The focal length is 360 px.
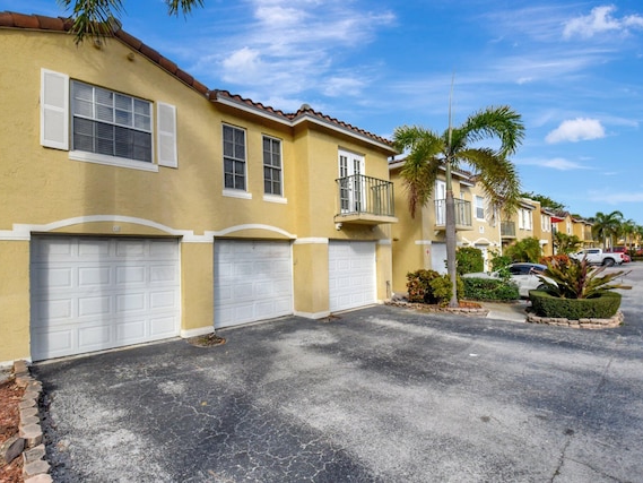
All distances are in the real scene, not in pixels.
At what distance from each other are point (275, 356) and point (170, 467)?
3557 mm

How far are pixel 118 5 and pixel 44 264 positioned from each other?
15.6ft

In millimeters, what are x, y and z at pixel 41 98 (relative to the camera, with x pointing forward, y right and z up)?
(6721, -5099, 2594)

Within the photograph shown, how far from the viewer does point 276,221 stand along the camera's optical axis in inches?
414

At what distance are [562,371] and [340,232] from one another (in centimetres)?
710

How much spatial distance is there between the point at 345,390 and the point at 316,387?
444 mm

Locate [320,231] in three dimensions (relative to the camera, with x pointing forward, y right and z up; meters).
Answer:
(10.91, -0.02, 0.31)

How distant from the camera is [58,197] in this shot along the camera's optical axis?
6.84m

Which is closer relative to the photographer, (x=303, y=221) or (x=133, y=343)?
(x=133, y=343)

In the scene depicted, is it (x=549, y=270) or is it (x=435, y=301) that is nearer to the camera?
(x=549, y=270)

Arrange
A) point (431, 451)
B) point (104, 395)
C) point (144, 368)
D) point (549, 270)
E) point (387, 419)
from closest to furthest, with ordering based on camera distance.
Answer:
point (431, 451) → point (387, 419) → point (104, 395) → point (144, 368) → point (549, 270)

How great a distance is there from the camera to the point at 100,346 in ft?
24.2

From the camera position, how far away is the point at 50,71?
6.85 metres

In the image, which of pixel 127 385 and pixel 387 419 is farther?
pixel 127 385

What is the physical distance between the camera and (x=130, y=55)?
788 centimetres

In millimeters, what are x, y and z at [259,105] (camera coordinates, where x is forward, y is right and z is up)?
(9900, -1692, 3714)

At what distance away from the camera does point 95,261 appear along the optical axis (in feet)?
24.1

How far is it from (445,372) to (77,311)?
6.95 meters

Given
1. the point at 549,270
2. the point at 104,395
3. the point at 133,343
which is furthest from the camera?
the point at 549,270

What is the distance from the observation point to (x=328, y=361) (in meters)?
6.67

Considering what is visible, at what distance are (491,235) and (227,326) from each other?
19.1 meters

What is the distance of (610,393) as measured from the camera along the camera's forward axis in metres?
4.99

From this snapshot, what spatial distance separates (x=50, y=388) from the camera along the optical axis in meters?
5.47
